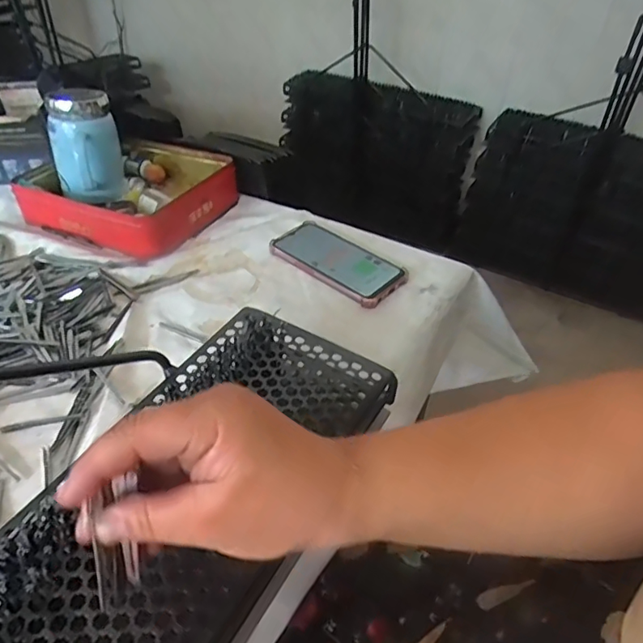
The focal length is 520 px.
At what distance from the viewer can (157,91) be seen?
191.7 cm

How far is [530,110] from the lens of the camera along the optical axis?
147.3 centimetres

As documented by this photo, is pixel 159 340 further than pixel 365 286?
No

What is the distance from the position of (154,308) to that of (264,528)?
0.38 meters

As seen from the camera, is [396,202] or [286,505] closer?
[286,505]

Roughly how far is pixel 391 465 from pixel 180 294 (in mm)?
383

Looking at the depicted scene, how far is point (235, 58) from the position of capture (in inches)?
66.86

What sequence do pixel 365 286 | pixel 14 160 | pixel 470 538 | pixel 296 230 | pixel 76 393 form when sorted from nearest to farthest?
1. pixel 470 538
2. pixel 76 393
3. pixel 365 286
4. pixel 296 230
5. pixel 14 160

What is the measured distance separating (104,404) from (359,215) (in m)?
1.44

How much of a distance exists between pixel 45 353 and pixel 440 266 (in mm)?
459

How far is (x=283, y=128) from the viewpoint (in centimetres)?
163.3

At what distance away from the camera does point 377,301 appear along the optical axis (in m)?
0.57

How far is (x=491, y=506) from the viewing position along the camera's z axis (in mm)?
277

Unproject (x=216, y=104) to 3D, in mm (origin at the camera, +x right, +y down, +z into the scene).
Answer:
(-378, -784, 1876)

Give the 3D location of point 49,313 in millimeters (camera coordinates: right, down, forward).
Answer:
(-274, -8, 525)

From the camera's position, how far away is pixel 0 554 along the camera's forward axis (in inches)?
11.30

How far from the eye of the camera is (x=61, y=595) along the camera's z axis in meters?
0.28

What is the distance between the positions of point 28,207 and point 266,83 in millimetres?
1195

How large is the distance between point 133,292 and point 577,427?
1.523 ft

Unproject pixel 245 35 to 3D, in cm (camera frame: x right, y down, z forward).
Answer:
(-23.4, -88.6, 161.1)

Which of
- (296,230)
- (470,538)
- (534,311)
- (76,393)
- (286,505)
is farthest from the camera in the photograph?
(534,311)

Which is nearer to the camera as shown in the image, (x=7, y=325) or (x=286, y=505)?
(x=286, y=505)

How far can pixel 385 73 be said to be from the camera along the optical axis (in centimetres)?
142.5
